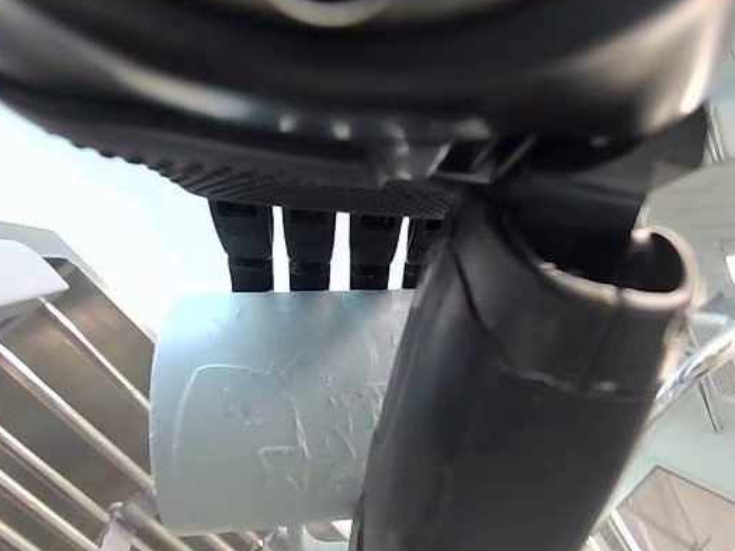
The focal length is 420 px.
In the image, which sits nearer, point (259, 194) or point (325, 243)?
point (259, 194)

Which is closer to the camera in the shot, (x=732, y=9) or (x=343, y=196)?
(x=732, y=9)

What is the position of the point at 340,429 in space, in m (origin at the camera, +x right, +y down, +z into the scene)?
(-0.006, 0.036, 0.097)

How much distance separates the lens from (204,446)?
0.304ft

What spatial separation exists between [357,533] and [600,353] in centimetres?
5.7

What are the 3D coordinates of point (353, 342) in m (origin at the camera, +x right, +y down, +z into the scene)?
(-0.004, 0.017, 0.105)

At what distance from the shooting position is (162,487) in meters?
0.09

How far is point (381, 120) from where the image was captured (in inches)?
2.03

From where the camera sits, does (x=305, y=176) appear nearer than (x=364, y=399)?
Yes

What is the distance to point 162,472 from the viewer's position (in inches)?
3.63

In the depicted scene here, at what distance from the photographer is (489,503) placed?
5.6 centimetres

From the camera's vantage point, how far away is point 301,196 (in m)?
0.08

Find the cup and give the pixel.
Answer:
(273, 413)

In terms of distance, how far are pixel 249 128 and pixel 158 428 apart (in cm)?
7.2

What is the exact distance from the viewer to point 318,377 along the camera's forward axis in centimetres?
9.9

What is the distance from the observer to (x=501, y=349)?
0.168 feet

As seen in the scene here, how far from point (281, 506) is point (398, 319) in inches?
2.06
